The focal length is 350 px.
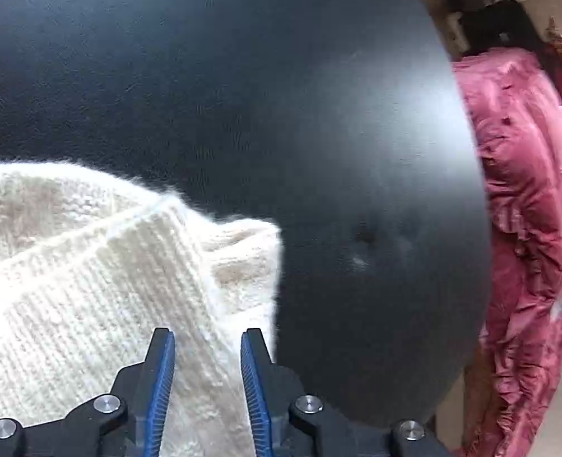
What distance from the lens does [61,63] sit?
12.9cm

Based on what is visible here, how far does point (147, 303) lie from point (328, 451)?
92 mm

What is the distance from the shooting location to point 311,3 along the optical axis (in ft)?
0.742

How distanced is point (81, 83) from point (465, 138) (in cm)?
39.6

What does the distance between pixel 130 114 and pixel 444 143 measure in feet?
1.000

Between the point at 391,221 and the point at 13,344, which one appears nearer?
the point at 13,344

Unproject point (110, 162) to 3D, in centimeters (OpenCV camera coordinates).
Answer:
(-7.8, -3.2, 14.4)

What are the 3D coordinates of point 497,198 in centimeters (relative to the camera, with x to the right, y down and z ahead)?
(45.8, -6.5, 61.4)

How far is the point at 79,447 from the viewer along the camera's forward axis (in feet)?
0.170

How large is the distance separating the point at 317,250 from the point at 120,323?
0.131 metres

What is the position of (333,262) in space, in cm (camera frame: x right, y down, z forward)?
(3.5, 2.2, 22.5)

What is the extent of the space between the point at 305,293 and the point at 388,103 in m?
0.174

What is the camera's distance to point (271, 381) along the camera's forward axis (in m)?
0.092

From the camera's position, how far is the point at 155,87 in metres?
0.157

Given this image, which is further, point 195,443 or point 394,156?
point 394,156

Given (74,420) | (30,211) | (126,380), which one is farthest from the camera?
(30,211)

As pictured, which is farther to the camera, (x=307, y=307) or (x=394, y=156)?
(x=394, y=156)

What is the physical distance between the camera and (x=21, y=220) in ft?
0.358

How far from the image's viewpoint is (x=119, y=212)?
0.132 m

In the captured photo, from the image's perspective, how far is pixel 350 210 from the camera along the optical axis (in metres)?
0.236

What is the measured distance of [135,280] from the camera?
126mm

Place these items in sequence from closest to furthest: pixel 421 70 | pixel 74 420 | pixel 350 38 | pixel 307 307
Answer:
1. pixel 74 420
2. pixel 307 307
3. pixel 350 38
4. pixel 421 70
